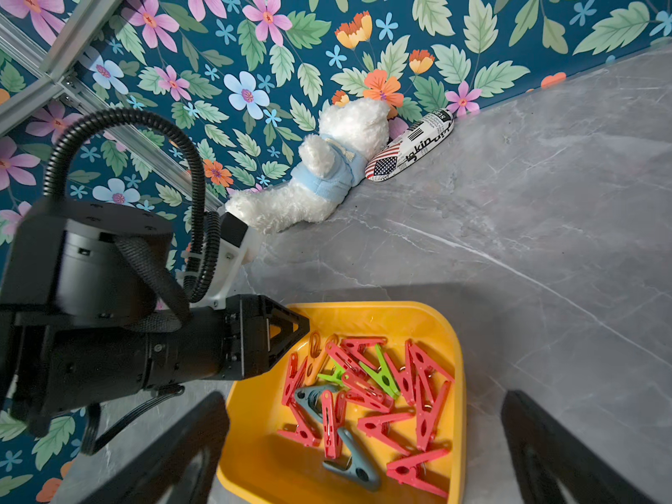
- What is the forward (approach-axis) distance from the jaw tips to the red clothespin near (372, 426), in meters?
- The remaining forward travel before the fingers are even with the red clothespin near (372, 426) is 0.108 meters.
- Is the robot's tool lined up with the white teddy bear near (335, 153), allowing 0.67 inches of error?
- No
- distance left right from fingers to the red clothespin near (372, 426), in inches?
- The sideways correction needed to align the end effector with the red clothespin near (372, 426) is 0.5 inches to the right.
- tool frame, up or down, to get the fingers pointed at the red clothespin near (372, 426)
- To aim directly at the red clothespin near (372, 426), the end effector must shift, in its own frame, down.
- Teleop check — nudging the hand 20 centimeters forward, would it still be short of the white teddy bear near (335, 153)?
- Yes
